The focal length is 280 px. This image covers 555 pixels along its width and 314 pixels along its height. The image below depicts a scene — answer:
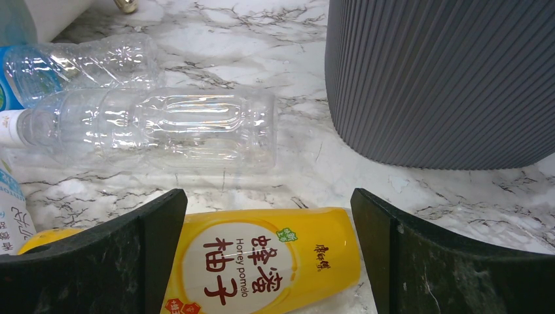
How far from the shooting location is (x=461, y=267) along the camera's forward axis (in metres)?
0.061

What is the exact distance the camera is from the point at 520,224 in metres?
0.210

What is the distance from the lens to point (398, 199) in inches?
8.73

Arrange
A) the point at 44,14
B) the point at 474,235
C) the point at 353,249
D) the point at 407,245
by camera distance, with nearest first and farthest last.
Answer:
the point at 407,245, the point at 353,249, the point at 474,235, the point at 44,14

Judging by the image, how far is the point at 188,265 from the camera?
13.2 cm

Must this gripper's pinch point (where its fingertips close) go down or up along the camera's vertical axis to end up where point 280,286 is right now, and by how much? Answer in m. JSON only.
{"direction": "down", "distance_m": 0.044}

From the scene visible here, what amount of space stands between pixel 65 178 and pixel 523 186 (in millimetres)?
375

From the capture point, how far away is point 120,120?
19.9 cm

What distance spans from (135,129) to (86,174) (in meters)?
0.076

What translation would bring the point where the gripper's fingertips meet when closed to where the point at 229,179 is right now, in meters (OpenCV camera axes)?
(-0.034, -0.002, 0.081)

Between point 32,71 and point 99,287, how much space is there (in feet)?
0.777

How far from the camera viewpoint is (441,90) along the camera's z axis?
0.523 ft

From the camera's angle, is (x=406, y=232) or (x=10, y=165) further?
(x=10, y=165)

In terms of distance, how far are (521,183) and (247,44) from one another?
29.6cm

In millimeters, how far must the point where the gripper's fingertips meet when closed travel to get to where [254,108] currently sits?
68

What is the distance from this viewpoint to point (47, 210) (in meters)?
0.216

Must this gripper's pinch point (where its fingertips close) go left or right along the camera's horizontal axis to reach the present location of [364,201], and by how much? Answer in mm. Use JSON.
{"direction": "right", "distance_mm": 45}

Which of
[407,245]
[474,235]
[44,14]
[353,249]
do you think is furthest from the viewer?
[44,14]

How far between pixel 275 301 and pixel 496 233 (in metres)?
0.176

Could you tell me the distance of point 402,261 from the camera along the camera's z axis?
0.090 metres

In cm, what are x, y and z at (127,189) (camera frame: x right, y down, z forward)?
(-12.1, 2.4, 22.6)

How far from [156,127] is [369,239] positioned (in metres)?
0.154

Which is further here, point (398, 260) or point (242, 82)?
point (242, 82)

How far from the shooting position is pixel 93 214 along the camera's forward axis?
214 millimetres

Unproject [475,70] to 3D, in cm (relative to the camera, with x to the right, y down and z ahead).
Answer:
(10.2, -4.6, 14.6)

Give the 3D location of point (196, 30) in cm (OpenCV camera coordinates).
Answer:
(-10.1, -15.6, 34.1)
